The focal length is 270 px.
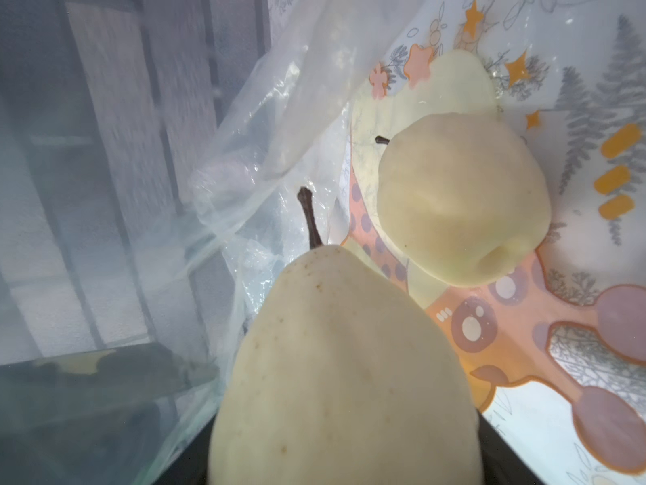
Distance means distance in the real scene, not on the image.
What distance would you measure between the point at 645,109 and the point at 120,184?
2.006 feet

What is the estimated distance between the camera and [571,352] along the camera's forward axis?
121 mm

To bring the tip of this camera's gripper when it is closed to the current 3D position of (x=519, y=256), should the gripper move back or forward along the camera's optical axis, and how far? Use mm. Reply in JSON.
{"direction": "forward", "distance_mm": 27}

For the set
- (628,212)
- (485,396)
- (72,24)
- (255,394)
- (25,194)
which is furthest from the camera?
(25,194)

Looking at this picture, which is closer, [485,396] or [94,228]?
[485,396]

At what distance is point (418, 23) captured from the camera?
0.177 meters

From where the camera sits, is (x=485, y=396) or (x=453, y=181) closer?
(x=453, y=181)

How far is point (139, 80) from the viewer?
45.7 centimetres

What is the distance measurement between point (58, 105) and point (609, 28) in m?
0.609

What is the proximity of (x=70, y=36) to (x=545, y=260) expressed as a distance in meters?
0.614

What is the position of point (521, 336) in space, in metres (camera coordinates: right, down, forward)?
(0.110, 0.048, 0.141)

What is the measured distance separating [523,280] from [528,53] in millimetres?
103

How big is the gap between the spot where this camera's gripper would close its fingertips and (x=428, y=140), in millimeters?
109

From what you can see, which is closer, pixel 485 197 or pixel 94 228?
pixel 485 197

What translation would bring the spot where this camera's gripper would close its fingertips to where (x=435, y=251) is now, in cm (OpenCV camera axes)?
(4.6, -4.7, 3.2)

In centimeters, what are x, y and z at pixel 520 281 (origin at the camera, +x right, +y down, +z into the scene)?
(10.7, 1.9, 13.9)

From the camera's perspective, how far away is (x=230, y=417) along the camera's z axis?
0.065m

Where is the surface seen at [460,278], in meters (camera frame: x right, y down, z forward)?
(0.068, 0.016, 0.128)

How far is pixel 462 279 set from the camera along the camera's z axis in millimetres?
128

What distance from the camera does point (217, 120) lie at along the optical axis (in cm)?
51.8

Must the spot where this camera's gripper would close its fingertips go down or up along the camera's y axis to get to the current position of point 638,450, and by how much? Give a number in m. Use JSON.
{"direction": "down", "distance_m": 0.030}

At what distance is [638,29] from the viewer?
0.290 feet

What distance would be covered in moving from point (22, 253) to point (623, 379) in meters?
0.705

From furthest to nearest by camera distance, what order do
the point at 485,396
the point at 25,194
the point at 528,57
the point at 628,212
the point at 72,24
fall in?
the point at 25,194 > the point at 72,24 > the point at 485,396 > the point at 528,57 > the point at 628,212

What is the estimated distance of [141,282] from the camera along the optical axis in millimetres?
551

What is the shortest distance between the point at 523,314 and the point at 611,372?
39 mm

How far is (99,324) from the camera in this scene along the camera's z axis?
0.542 metres
